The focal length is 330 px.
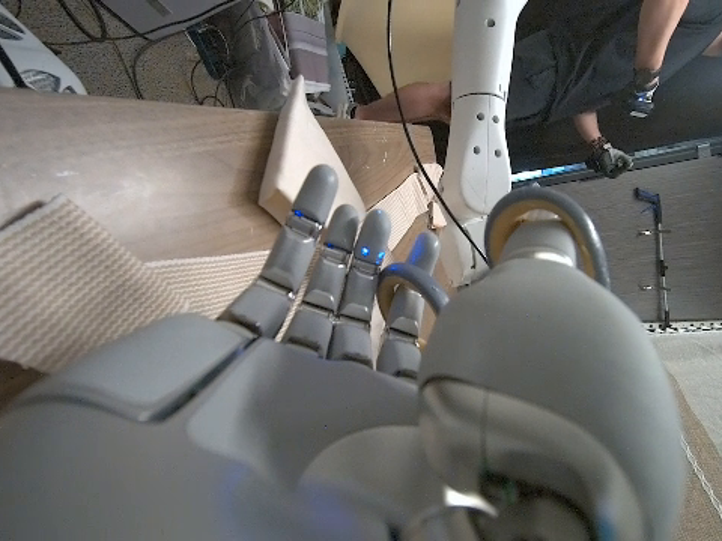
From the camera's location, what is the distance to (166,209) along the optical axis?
0.23 meters

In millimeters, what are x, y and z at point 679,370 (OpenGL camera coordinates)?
(841, -245, -770)

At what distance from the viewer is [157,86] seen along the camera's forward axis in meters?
1.26

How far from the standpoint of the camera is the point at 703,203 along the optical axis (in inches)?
60.13

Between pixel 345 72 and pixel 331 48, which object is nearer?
pixel 331 48

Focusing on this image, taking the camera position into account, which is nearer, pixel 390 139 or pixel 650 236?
pixel 390 139

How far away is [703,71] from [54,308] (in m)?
2.35

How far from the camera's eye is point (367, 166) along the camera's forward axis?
505 millimetres

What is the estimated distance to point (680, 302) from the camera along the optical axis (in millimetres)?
1662

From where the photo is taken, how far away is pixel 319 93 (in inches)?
64.64

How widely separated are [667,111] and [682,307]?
98.8 cm

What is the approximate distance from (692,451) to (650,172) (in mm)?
1553

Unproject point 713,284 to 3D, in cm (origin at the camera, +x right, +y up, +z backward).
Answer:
(193.2, -7.1, -158.2)

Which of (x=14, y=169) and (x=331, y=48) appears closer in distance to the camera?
(x=14, y=169)

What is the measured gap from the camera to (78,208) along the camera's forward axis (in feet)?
0.59

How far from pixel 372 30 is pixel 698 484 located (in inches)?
77.91

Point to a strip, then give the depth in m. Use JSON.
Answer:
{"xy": [45, 287], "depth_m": 0.168}

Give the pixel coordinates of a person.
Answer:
(641, 60)

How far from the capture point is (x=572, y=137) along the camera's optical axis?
67.00 inches
